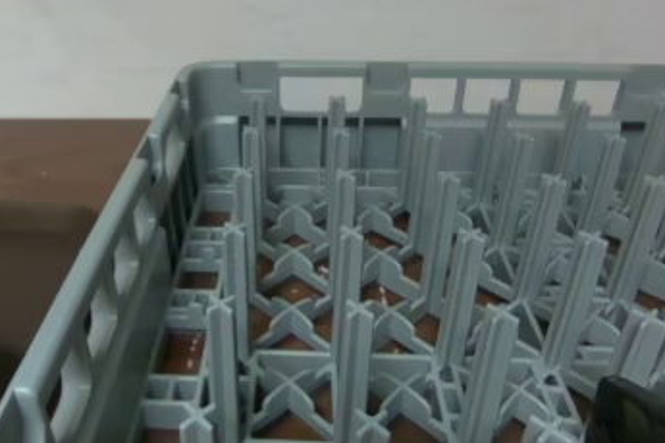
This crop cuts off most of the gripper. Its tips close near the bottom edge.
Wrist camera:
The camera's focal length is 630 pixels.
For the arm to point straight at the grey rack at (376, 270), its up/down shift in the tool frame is 12.4 cm down.
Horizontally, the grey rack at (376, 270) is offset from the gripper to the right.
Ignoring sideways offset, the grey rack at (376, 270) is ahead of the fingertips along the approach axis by 26.3 cm.
